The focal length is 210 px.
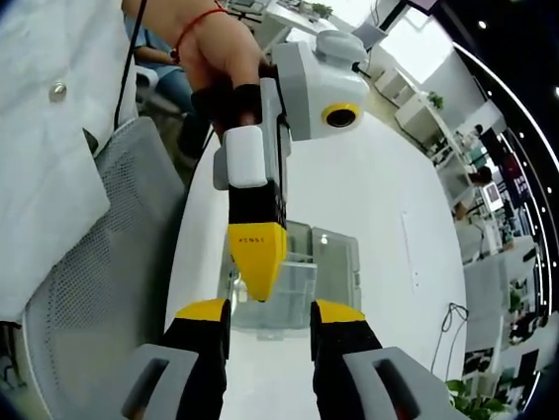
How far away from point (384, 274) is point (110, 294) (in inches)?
20.01

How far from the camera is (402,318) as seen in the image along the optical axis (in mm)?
402

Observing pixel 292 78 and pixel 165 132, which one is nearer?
pixel 292 78

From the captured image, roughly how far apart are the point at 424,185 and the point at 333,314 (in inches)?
37.30

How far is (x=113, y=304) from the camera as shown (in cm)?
15.4

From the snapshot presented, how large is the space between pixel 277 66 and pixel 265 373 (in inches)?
14.15

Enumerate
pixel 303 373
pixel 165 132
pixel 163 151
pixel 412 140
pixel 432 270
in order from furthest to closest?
pixel 412 140 > pixel 165 132 > pixel 432 270 > pixel 303 373 > pixel 163 151

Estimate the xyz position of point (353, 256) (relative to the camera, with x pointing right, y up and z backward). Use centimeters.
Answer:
(14.0, -8.6, -37.0)

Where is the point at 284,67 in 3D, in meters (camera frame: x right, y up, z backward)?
(0.004, 0.087, -0.107)

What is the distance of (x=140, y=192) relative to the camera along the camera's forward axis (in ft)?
0.689

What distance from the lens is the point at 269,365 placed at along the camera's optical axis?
0.251 meters

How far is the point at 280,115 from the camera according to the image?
137 mm

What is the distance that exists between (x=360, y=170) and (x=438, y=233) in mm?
484

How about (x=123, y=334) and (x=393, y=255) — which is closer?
(x=123, y=334)

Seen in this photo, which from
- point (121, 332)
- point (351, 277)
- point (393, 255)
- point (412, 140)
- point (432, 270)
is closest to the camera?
point (121, 332)

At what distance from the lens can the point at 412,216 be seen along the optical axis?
598 millimetres

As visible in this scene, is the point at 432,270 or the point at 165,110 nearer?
the point at 432,270

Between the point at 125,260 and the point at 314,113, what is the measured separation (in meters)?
0.244

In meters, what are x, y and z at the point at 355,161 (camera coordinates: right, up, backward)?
(0.218, 0.136, -0.560)

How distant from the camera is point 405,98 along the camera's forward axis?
352.5cm

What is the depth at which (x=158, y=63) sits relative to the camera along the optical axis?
69.1cm

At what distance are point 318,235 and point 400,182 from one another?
490 millimetres

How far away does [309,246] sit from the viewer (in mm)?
325
